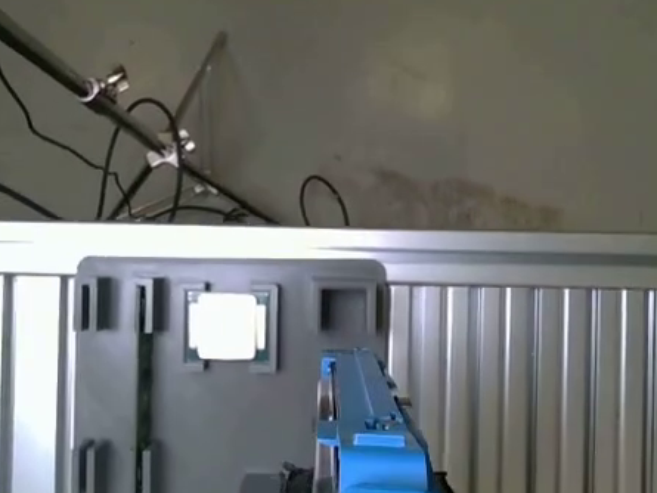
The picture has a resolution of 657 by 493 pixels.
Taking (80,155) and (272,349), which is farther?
(80,155)

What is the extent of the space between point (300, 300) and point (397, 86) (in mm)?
973

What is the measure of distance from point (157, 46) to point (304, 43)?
318 millimetres

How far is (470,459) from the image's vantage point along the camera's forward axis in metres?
0.39

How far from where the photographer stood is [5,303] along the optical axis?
0.39m

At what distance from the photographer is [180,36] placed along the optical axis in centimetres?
126.0

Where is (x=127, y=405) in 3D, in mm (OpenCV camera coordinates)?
(-134, 106, 380)

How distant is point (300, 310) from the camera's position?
1.266 ft

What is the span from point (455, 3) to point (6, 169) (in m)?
1.04

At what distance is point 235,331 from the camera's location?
1.219 feet

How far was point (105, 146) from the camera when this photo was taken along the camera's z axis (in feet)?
4.08

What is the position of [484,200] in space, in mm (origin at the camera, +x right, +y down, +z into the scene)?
(334, -98, 1253)

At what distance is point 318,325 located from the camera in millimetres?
357

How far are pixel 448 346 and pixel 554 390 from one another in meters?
0.08

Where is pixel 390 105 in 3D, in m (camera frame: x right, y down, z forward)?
(0.133, -0.301, 1.263)

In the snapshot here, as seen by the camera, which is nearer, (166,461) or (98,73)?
(166,461)

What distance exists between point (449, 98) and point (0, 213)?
1.00m

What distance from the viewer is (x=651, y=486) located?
1.285 ft

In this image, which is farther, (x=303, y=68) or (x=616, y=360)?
(x=303, y=68)

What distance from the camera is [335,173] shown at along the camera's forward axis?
1.25 m

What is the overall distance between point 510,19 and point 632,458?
1.11m
